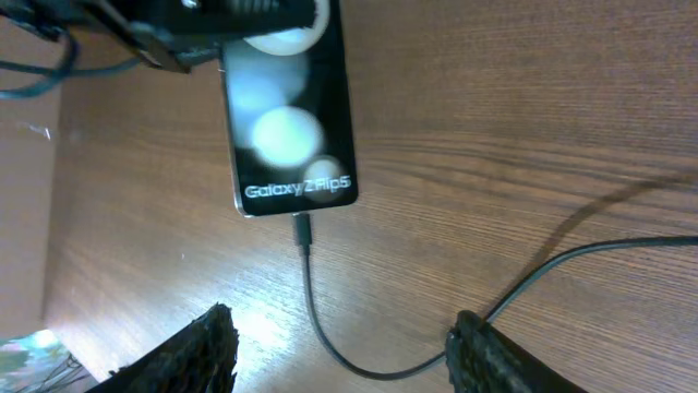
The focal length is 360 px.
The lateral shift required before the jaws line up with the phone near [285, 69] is 3.5 cm left.
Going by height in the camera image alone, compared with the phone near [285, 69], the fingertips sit lower.
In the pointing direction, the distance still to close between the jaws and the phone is 13.7 cm.
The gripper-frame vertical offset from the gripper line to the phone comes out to 5.3 cm up.
